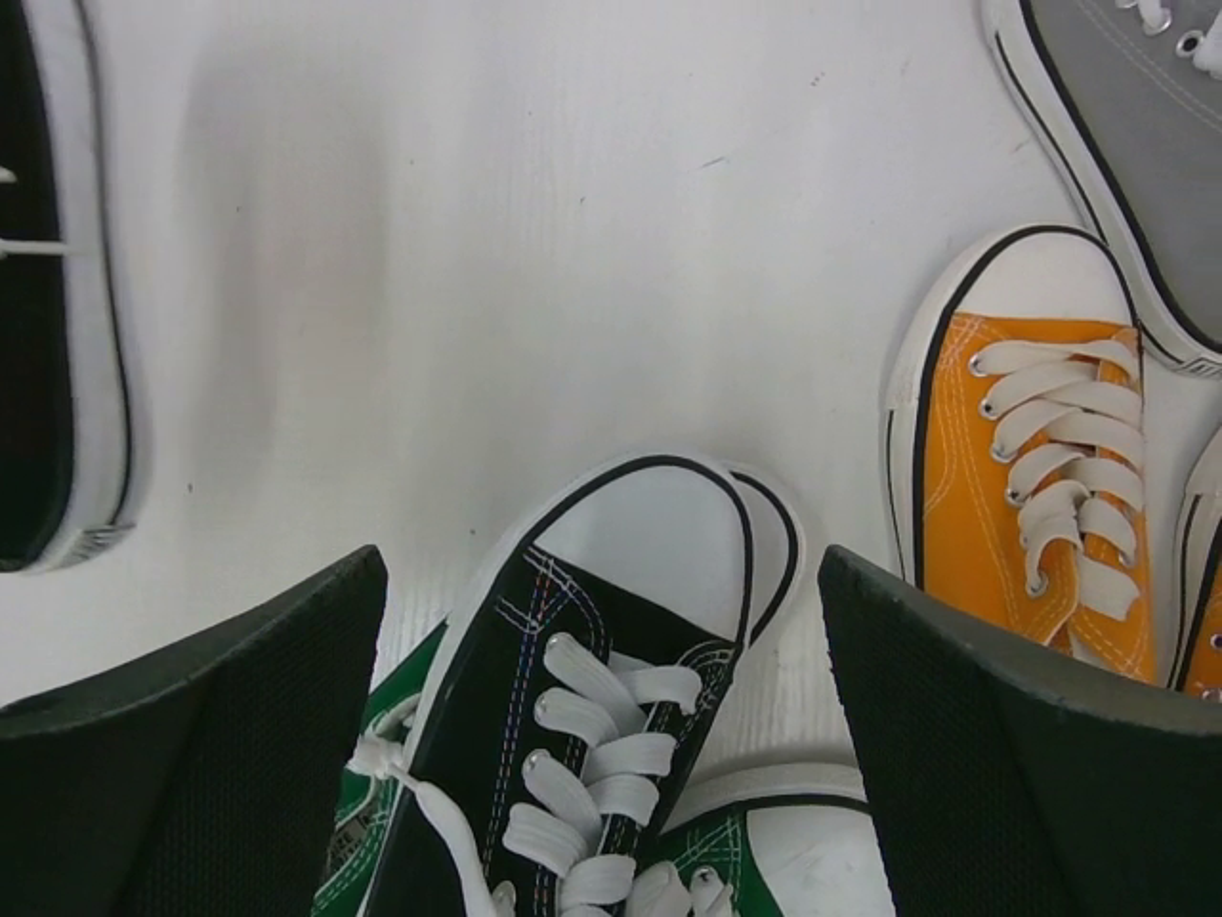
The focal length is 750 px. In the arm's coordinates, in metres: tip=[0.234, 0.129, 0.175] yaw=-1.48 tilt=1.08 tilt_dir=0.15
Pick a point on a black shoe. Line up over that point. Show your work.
Black shoe: at (573, 650)
Spot straight below the gripper: (630, 583)
Error right in the picture ≈ -0.015 m
Error up in the picture ≈ -0.020 m
Picture right, in the arm's axes = (cos(yaw), sin(yaw)) = (cos(-1.48), sin(-1.48)) = (0.091, -0.996)
Picture up, in the arm's axes = (-sin(yaw), cos(yaw)) = (0.996, 0.091)
Move = error right · picture right + error up · picture up = -0.015 · (0.091, -0.996) + (-0.020) · (0.996, 0.091) = (-0.021, 0.013) m
Goal = tip + move = (0.234, 0.129) + (-0.021, 0.013) = (0.213, 0.142) m
Distance to move = √((-0.021)² + 0.013²) = 0.025 m
Lined up before the move (within 0.02 m)? 0.025 ≥ 0.02, so no
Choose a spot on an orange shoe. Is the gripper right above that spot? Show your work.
Orange shoe: at (1022, 478)
Spot straight below the gripper: (630, 583)
Error right in the picture ≈ 0.133 m
Error up in the picture ≈ 0.035 m
Picture right, in the arm's axes = (cos(yaw), sin(yaw)) = (cos(-1.48), sin(-1.48)) = (0.091, -0.996)
Picture up, in the arm's axes = (-sin(yaw), cos(yaw)) = (0.996, 0.091)
Move = error right · picture right + error up · picture up = 0.133 · (0.091, -0.996) + 0.035 · (0.996, 0.091) = (0.047, -0.129) m
Goal = tip + move = (0.234, 0.129) + (0.047, -0.129) = (0.281, 0.000) m
Distance to move = √(0.047² + (-0.129)²) = 0.137 m
Lined up (within 0.02 m)? 0.137 ≥ 0.02, so no
